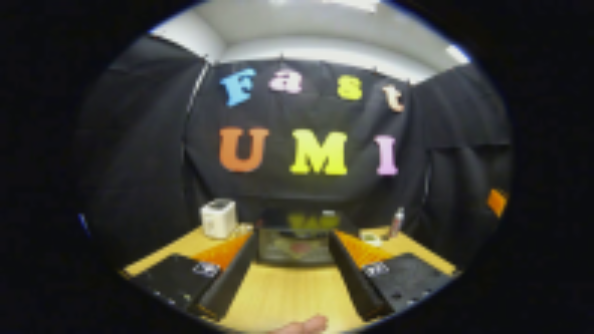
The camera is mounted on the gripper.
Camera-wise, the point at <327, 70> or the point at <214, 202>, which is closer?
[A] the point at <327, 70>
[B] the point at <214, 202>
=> [B]
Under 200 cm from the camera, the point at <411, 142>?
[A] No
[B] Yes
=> [B]
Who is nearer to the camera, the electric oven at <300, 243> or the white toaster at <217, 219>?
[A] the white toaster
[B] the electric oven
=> [B]
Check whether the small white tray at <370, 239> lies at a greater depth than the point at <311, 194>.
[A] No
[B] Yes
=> [A]
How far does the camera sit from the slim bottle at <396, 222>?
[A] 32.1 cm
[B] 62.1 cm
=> [B]
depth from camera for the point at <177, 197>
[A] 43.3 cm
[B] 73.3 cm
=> [B]
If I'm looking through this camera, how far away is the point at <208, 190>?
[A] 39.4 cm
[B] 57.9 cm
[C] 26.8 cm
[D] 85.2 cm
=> [D]
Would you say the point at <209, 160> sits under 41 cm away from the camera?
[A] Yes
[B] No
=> [B]
